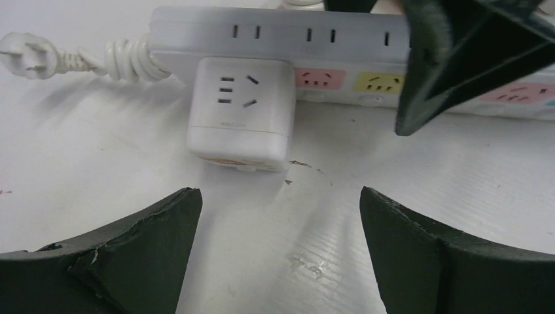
Depth reading at the table at <86, 163>?
A. 10 centimeters B. 5 centimeters C. 22 centimeters
C

Along the viewing direction, how far away is the power strip at <294, 35>?
A. 22 centimeters B. 15 centimeters
B

Need to know if the plug at <239, 110> is further from the camera than point <531, 156>.
A. No B. Yes
A

Which is the more distant of point <113, 166> and point <423, 246>?
A. point <113, 166> B. point <423, 246>
A

What's the depth of point <473, 152> in this frame?
A. 40 centimeters B. 19 centimeters
B

Point <491, 61> is how far from the camera?
A. 20 centimeters B. 7 centimeters C. 12 centimeters D. 34 centimeters
C

Could you check if point <321, 31> is closer to the camera than 40 centimeters?
A. No B. Yes
B

Tell me the distance between the plug at <239, 110> and the power strip at <294, 35>.
A. 2 centimeters B. 5 centimeters C. 3 centimeters
B

